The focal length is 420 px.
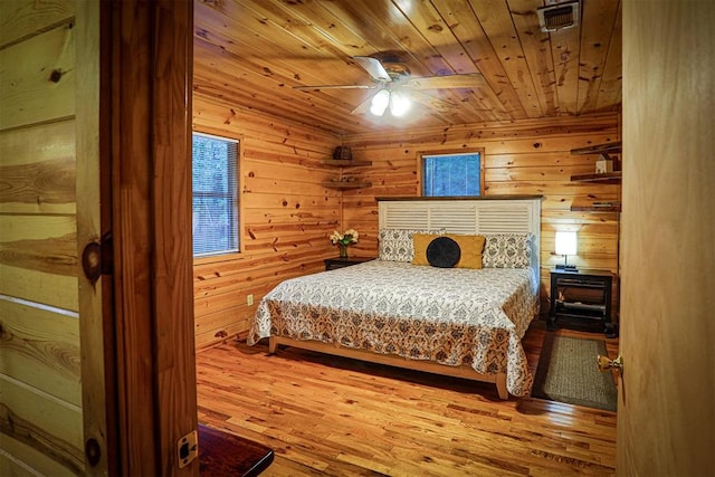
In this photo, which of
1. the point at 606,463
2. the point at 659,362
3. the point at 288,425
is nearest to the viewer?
the point at 659,362

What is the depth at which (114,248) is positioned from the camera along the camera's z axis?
0.64 m

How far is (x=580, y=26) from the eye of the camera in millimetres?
2346

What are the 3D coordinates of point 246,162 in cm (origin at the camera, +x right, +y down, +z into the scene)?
(-113, -77, 428)

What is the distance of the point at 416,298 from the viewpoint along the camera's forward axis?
3150 mm

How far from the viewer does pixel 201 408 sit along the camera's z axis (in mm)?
2748

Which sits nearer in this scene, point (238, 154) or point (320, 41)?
point (320, 41)

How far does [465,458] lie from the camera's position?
2.17 meters

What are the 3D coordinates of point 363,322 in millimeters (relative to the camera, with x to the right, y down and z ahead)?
(48, 658, 3299)

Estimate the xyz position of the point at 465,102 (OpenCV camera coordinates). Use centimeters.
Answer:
(105, -132, 408)

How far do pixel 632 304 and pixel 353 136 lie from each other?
5.10 m

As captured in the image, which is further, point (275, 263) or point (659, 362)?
point (275, 263)

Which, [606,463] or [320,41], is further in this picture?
[320,41]

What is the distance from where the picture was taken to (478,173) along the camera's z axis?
16.9 ft

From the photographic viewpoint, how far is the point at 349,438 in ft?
7.82

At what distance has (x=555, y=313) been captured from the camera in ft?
14.7

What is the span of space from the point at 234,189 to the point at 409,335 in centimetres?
230

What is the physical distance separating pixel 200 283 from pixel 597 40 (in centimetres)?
354

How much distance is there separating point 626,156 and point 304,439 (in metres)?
2.12

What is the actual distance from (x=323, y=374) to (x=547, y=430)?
163 cm

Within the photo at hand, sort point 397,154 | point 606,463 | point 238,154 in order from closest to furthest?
point 606,463 < point 238,154 < point 397,154

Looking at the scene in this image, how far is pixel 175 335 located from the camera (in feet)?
2.37

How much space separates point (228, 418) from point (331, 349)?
42.0 inches
